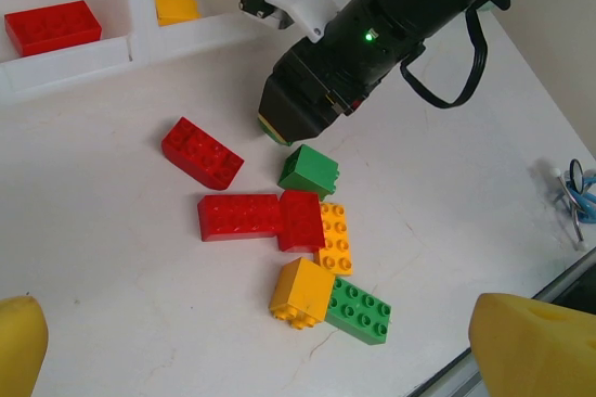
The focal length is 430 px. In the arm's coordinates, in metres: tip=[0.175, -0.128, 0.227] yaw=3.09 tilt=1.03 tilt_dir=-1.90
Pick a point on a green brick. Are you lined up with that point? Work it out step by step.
Green brick: pixel (359, 314)
Spot straight below the gripper: (113, 371)
Error right in the image ≈ 0.179 m
Error up in the image ≈ 0.043 m
Image right, in the arm's axes = (cos(yaw), sin(yaw)) = (cos(3.09), sin(3.09)) = (-0.999, 0.052)
Image up, in the arm's axes = (-sin(yaw), cos(yaw)) = (-0.052, -0.999)
Move = error right × image right + error up × image up = 0.179 × (-0.999, 0.052) + 0.043 × (-0.052, -0.999) = (-0.181, -0.034) m
Goal = tip + move = (0.175, -0.128) + (-0.181, -0.034) = (-0.006, -0.162) m
Distance to move = √((-0.181)² + (-0.034)²) = 0.184 m
Lined up (within 0.02 m)? 0.184 ≥ 0.02, so no
